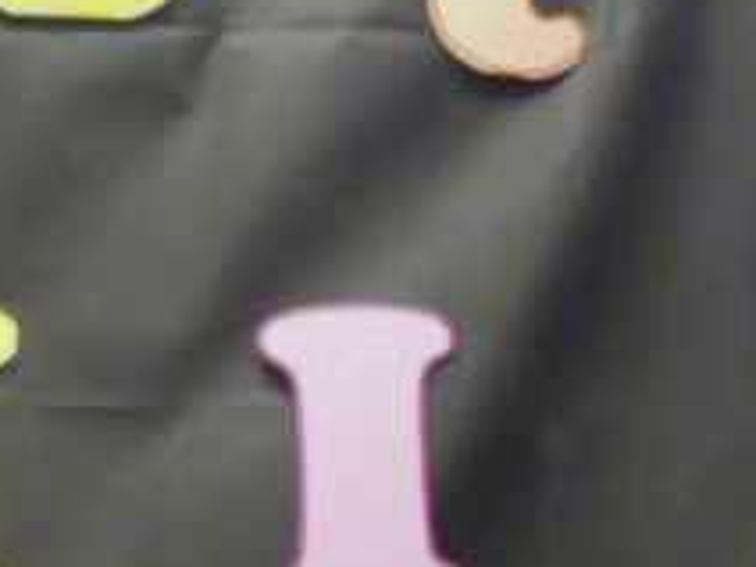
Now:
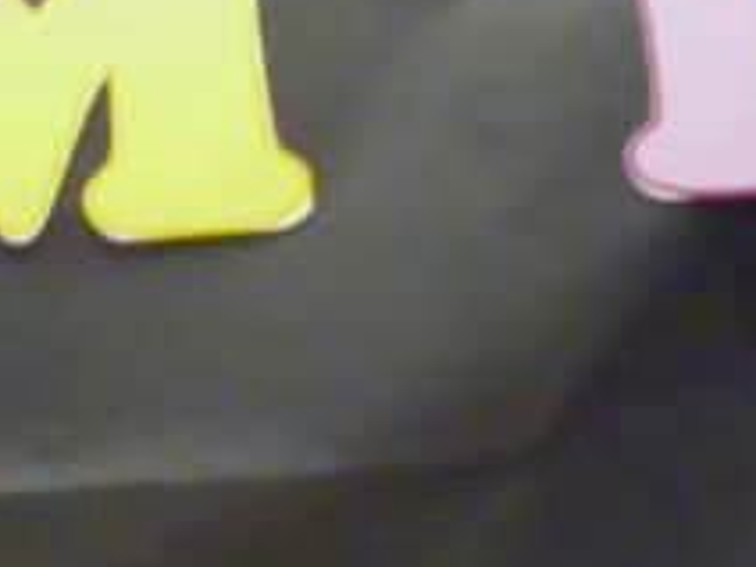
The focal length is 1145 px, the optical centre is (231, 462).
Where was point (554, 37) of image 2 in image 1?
[227, 484]
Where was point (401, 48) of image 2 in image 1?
[96, 486]
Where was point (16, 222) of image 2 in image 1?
out of view
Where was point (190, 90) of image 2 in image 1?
out of view
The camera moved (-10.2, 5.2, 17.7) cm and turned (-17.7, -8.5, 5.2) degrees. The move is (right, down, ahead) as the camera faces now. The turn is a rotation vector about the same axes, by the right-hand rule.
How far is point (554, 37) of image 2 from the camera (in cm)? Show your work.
Match in image 1: (227, 484)
Lens distortion: too large to triangulate
Depth ≈ 71.9 cm
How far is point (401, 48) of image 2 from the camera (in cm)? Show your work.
Match in image 1: (96, 486)
Lens distortion: too large to triangulate
Depth ≈ 72.6 cm
